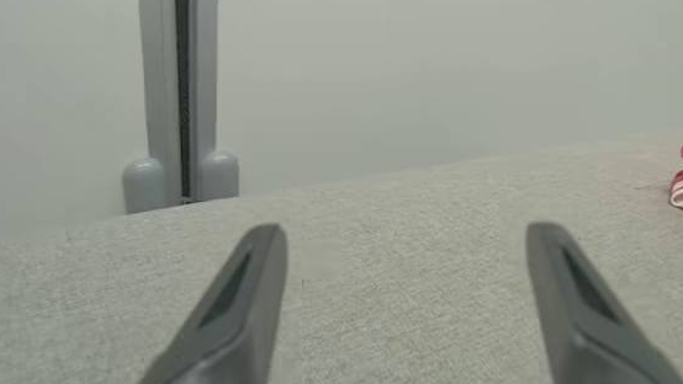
**Work out how far the spot at (459,305) is from the camera's viewpoint. Tell me briefly.**
Close to 24.3 centimeters.

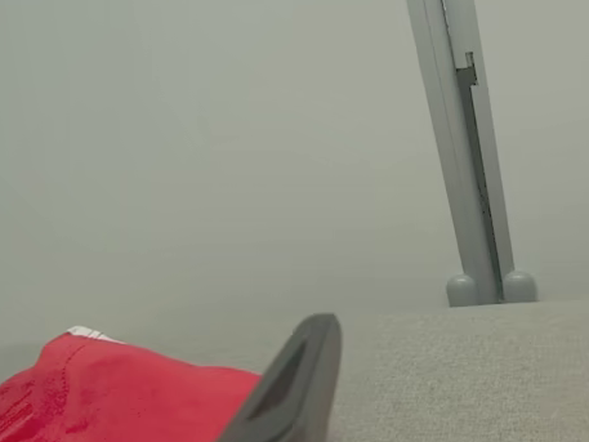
**Work out how far the spot at (518,361) is from the camera's viewpoint. Tell me briefly.**
Close to 35.0 centimeters.

